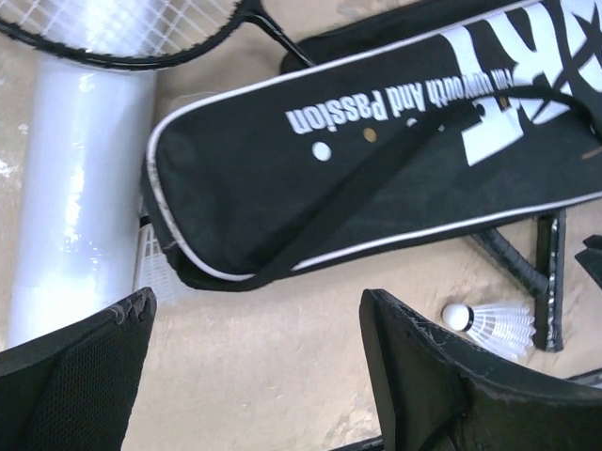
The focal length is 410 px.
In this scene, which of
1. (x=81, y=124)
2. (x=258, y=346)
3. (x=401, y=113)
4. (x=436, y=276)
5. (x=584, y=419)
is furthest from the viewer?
(x=436, y=276)

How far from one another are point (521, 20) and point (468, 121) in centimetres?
13.5

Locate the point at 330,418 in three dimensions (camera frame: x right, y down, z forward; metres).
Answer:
(0.027, 0.176, 0.367)

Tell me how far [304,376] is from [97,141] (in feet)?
0.822

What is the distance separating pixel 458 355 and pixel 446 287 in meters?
0.347

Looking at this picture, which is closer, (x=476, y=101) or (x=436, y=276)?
(x=476, y=101)

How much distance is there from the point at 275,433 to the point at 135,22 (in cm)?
32.3

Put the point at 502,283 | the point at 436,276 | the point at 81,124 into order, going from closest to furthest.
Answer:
the point at 81,124 < the point at 436,276 < the point at 502,283

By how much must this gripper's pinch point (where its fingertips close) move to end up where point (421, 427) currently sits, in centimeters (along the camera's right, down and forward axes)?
(4.0, 2.0, -5.5)

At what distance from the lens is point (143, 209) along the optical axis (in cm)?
25.3

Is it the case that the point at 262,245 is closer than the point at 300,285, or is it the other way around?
the point at 262,245

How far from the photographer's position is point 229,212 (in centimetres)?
20.5

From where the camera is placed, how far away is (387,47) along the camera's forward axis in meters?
0.281

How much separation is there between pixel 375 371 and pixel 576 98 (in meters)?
0.375

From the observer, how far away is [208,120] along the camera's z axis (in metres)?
0.211

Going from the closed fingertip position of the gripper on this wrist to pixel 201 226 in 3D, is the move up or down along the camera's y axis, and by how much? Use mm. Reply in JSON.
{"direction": "up", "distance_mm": 26}

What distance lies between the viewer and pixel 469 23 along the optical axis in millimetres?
321

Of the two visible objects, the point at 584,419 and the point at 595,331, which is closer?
the point at 584,419

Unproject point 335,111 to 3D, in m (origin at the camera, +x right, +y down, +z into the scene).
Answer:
(0.020, -0.067, 0.240)

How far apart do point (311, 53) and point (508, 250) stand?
0.880 ft

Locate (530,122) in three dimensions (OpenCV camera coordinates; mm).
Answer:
(195, -87, 348)

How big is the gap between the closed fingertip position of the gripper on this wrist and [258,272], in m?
0.057

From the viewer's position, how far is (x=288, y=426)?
1.140 feet

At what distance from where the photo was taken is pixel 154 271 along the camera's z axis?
9.75 inches

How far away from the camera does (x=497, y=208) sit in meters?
0.320

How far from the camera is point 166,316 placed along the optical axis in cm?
29.4

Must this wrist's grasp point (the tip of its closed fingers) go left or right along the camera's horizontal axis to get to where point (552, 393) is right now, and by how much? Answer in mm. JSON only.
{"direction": "right", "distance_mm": 56}
